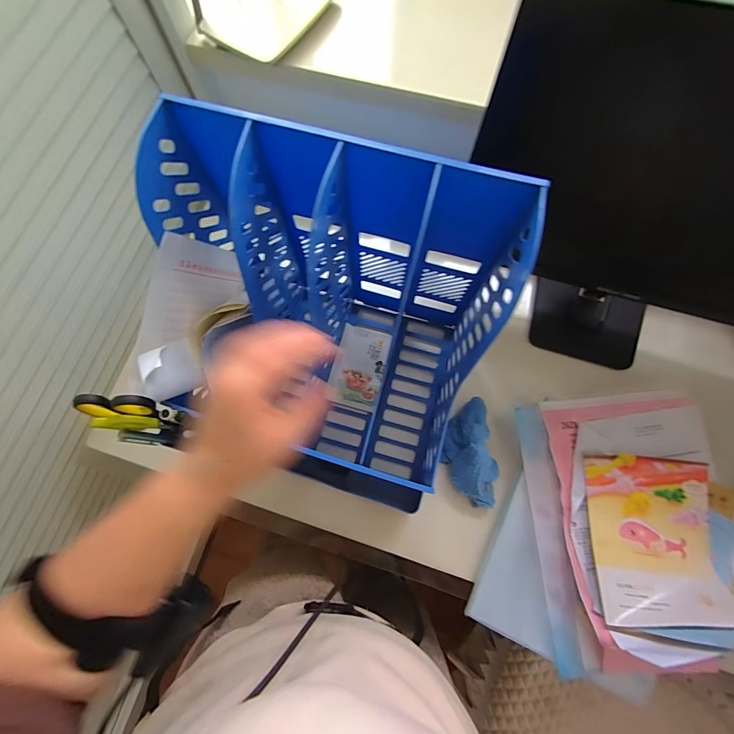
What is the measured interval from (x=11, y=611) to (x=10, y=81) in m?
0.494

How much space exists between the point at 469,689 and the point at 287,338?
0.870 metres

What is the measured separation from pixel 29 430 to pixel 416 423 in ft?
1.782

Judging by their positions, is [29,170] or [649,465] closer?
[29,170]

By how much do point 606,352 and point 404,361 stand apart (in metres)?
0.327

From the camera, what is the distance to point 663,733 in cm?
63.2

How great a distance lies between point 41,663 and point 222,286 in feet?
1.237

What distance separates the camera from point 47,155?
41.4 centimetres

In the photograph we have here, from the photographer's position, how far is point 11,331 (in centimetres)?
42.3

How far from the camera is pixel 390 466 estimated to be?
1.698ft

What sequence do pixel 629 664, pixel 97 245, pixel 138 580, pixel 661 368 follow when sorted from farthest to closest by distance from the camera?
1. pixel 661 368
2. pixel 97 245
3. pixel 629 664
4. pixel 138 580

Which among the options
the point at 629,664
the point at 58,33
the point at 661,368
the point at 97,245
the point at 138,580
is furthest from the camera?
the point at 661,368

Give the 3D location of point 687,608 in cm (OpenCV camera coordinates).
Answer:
(35.8, 27.0, 40.6)

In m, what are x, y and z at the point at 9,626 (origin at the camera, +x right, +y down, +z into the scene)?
(-0.229, 0.166, 0.222)

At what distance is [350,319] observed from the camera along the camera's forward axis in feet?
1.854

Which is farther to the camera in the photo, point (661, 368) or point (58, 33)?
point (661, 368)

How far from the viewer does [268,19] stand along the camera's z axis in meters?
0.543

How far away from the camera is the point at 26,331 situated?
1.446ft

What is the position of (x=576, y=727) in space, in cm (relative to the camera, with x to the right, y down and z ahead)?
(37.0, 63.7, 63.5)

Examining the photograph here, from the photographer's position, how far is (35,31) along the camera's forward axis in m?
0.369

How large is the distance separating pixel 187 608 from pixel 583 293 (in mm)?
656

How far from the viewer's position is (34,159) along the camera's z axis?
39.9 cm
